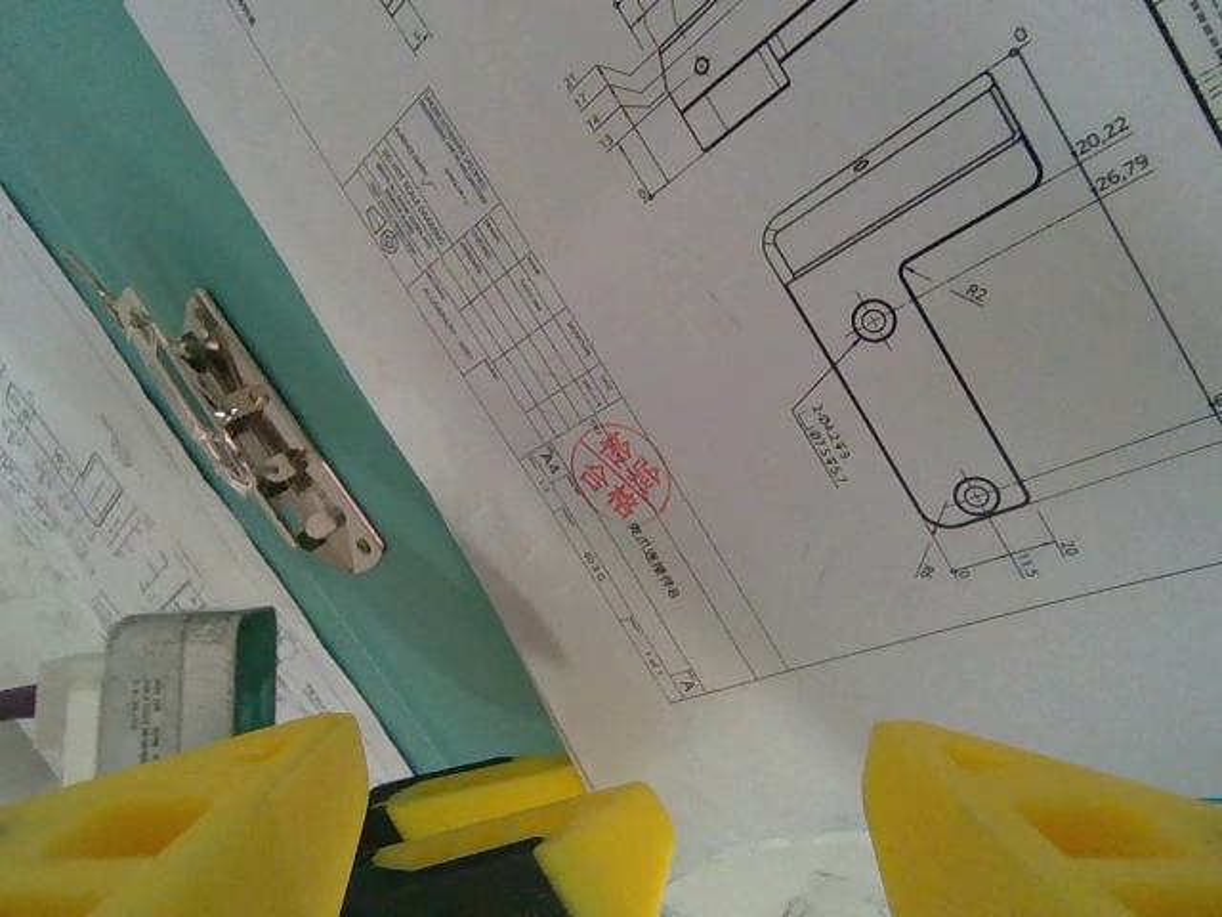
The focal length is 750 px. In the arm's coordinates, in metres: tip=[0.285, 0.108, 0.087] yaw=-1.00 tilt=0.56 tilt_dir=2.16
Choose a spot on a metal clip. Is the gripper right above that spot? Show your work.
Metal clip: pixel (205, 371)
Going straight down, the gripper lands at: (814, 510)
Error right in the picture ≈ -0.192 m
Error up in the picture ≈ -0.001 m
Picture right, in the arm's axes = (cos(yaw), sin(yaw)) = (cos(-1.00), sin(-1.00)) = (0.540, -0.841)
Picture up, in the arm's axes = (-sin(yaw), cos(yaw)) = (0.841, 0.540)
Move = error right × picture right + error up × picture up = -0.192 × (0.540, -0.841) + (-0.001) × (0.841, 0.540) = (-0.105, 0.161) m
New position = tip + move = (0.285, 0.108) + (-0.105, 0.161) = (0.180, 0.269) m
Distance to move = √((-0.105)² + 0.161²) = 0.192 m
Lined up (within 0.02 m)? 0.192 ≥ 0.02, so no
